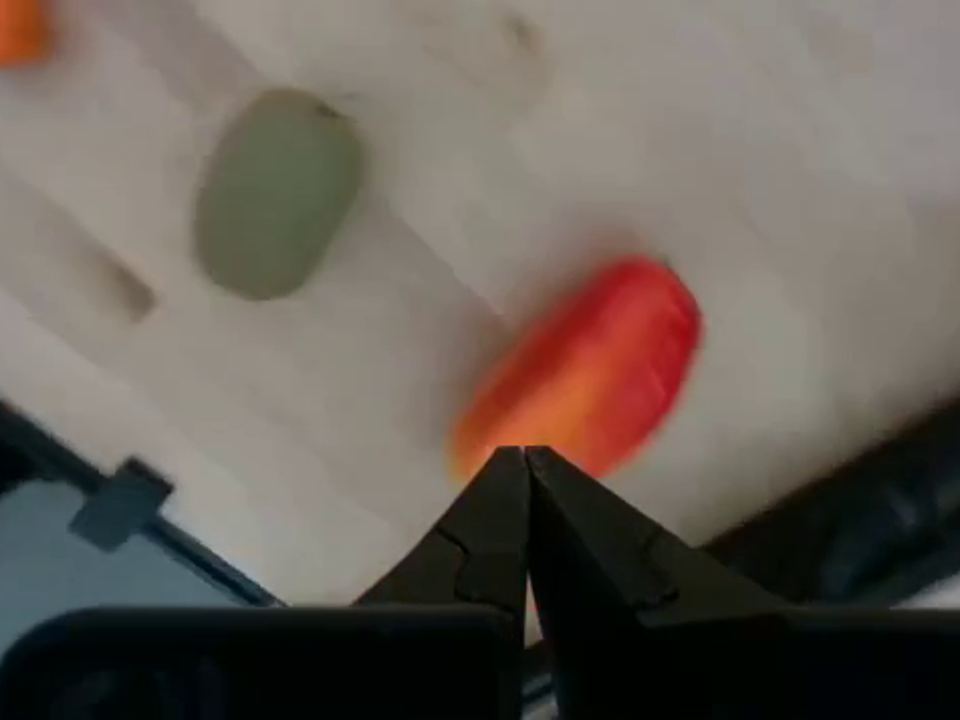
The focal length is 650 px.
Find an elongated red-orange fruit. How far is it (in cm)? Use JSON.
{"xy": [577, 396], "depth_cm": 21.9}
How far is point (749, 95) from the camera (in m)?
0.222
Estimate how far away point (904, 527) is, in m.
0.285
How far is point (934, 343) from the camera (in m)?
0.265
